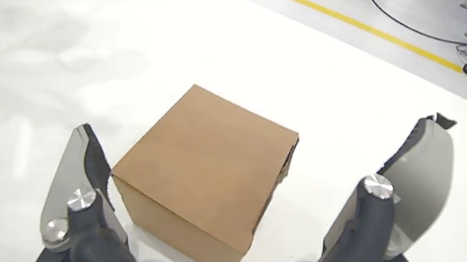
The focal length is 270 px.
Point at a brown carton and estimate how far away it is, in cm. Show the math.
Pixel: (199, 179)
Edge pixels: (136, 143), (265, 207)
Apparent span = √((265 - 136)² + (207 - 143)²) = 144 px
Actual span ≈ 7.7 cm
Distance from the camera = focal length × actual span / apparent span = 270 × 7.7 / 144 = 14.4 cm
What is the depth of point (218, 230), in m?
0.122
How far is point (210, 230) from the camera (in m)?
0.121
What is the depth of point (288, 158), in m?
0.160
